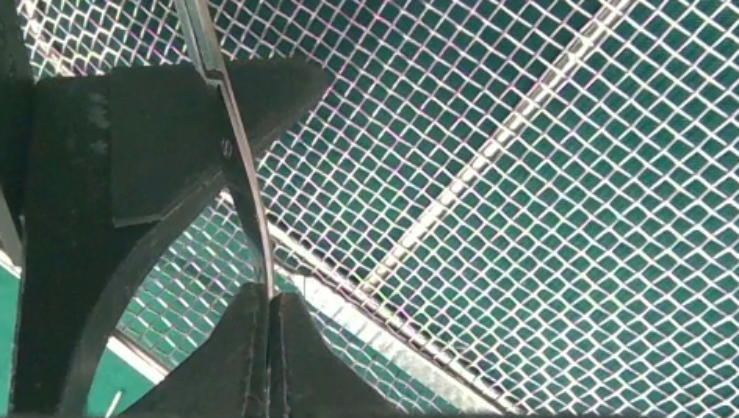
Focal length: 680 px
What is the depth value of the point at <722, 315>?
Answer:
Around 7.8 inches.
Which one's nearer, the point at <578, 331> or the point at <16, 218>?
Answer:
The point at <16, 218> sits closer.
What's the distance from my viewpoint to the point at <205, 396>?
Answer:
3.3 inches from the camera.
From where this photo was taken, how far away is the point at <263, 7>?
Answer:
Its depth is about 7.8 inches.
What is the distance between the camera and the point at <619, 111>?
Answer:
Its depth is about 7.2 inches.
